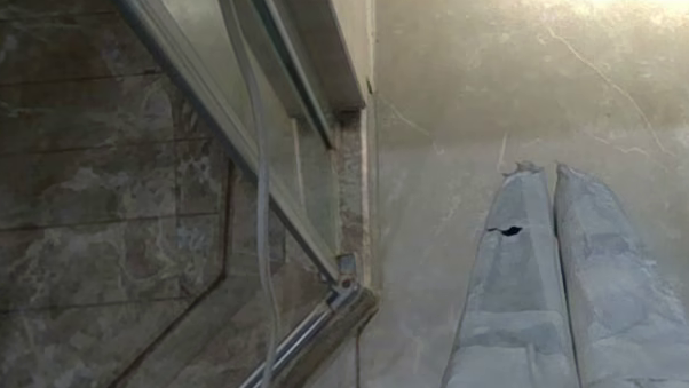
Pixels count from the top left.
pixel (287, 93) distance to camera (centimetres): 57.5
pixel (291, 298)-pixel (111, 116) closer to camera: pixel (291, 298)
nearer of pixel (14, 149) and pixel (668, 216): pixel (668, 216)
pixel (516, 120)–pixel (291, 298) distance (centimetres): 28.3
estimated depth of pixel (577, 26) (centimetres): 76.2
